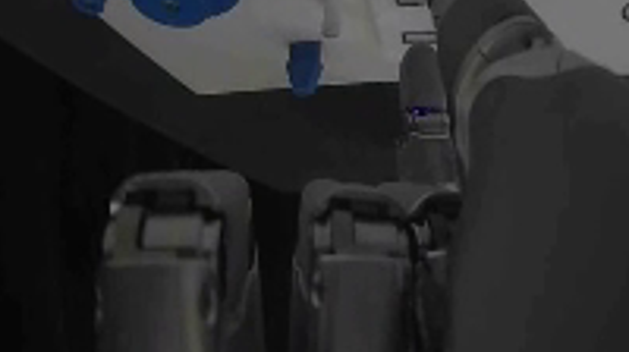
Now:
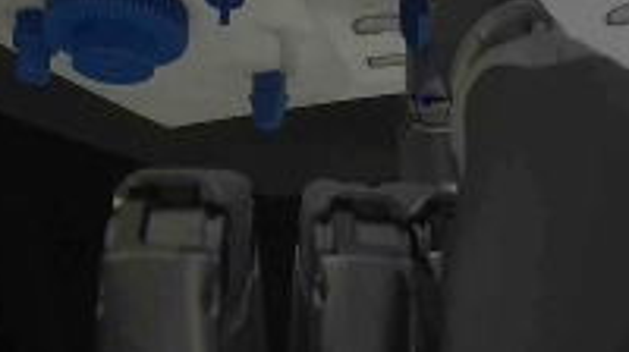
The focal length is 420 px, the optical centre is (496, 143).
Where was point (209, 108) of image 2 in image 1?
[242, 73]
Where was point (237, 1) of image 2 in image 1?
out of view
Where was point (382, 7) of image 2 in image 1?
out of view
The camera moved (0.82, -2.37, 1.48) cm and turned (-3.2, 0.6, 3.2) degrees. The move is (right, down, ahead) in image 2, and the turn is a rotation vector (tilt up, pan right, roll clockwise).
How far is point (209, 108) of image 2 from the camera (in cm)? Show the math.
Same point in image 1: (242, 73)
Lens distortion: too large to triangulate
Depth ≈ 25.0 cm
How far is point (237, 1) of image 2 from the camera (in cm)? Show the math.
Same point in image 1: out of view, so can't triangulate
Depth ≈ 12.4 cm
